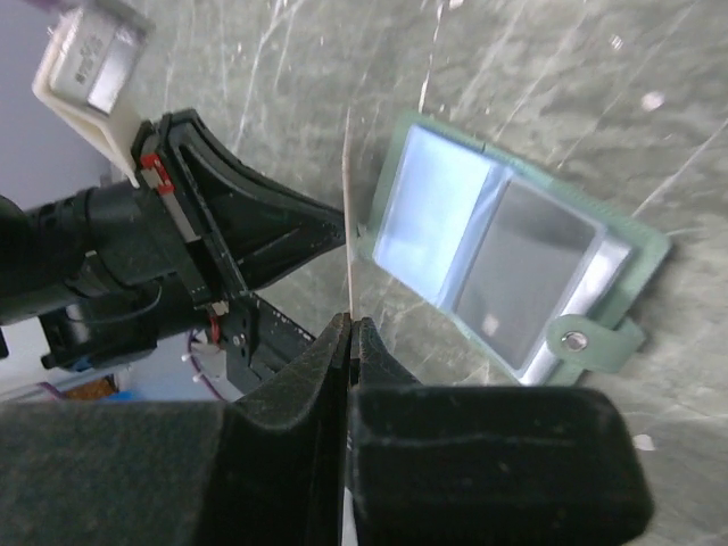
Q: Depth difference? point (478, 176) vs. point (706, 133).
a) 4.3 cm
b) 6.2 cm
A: b
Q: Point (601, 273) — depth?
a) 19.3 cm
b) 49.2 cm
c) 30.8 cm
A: a
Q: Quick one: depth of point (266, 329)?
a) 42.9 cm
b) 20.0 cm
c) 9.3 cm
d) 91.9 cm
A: a
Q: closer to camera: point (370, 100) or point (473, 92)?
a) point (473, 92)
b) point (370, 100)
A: a
